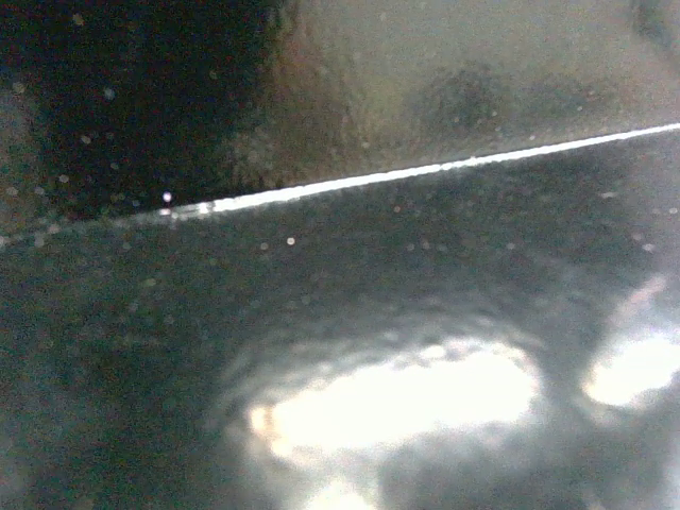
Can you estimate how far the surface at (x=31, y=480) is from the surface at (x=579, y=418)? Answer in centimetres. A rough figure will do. 4 centimetres
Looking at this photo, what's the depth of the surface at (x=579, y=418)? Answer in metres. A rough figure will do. 0.03 metres
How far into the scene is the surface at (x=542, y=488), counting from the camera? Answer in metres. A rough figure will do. 0.03 metres
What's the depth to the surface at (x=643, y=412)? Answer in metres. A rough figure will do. 0.03 metres
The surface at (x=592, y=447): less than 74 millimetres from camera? yes
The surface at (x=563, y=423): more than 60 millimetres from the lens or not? no
